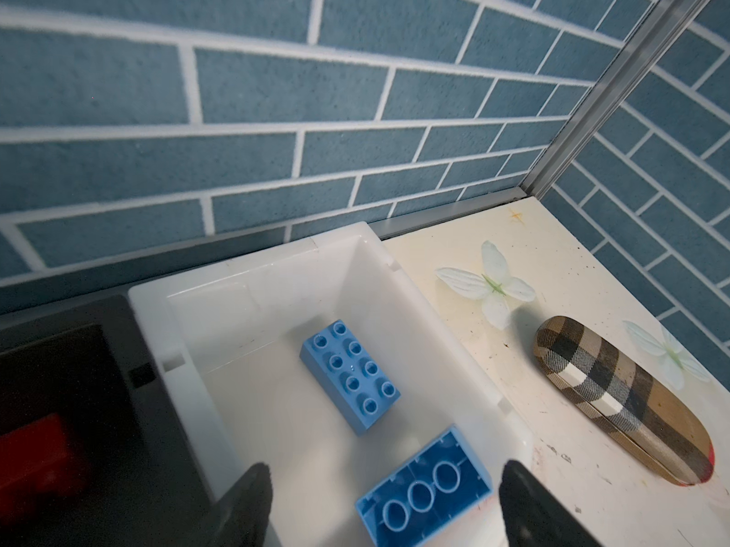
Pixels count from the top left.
**If the wrist turned the camera away from the back white container at pixel x=246, y=262, would it be turning right or left?**
right

**In a list sorted by increasing x-coordinate, would an object exactly at the image centre come after or before the back white container at pixel x=246, y=262?**
after

